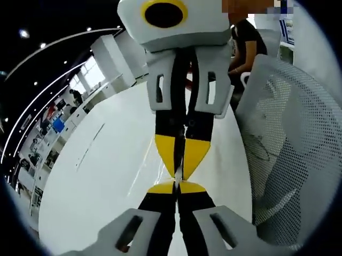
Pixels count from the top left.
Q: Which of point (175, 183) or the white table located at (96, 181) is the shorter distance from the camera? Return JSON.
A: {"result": "point (175, 183)"}
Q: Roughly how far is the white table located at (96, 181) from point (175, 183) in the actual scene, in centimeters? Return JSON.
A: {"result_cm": 30.7}
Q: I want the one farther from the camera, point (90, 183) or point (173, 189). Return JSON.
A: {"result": "point (90, 183)"}
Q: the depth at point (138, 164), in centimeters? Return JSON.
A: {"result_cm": 26.2}
